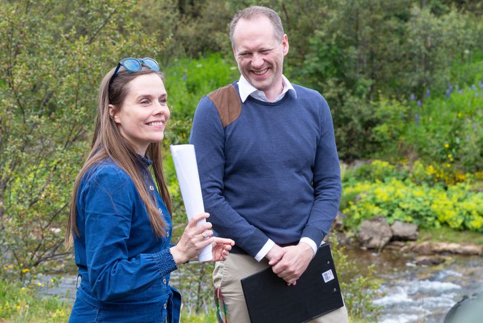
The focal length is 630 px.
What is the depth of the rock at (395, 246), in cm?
1019.5
